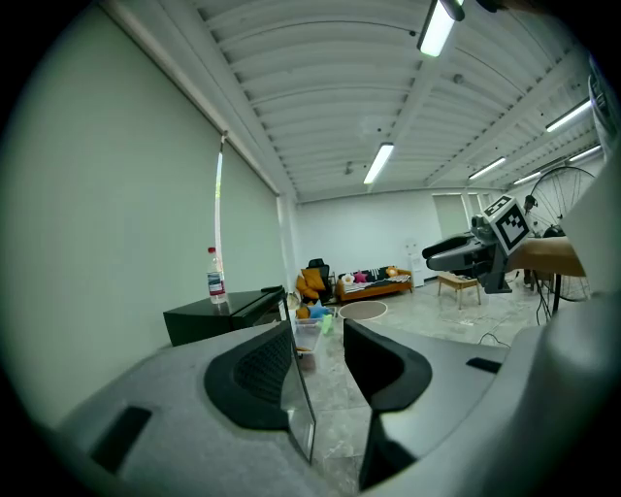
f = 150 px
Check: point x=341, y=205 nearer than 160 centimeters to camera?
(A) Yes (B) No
B
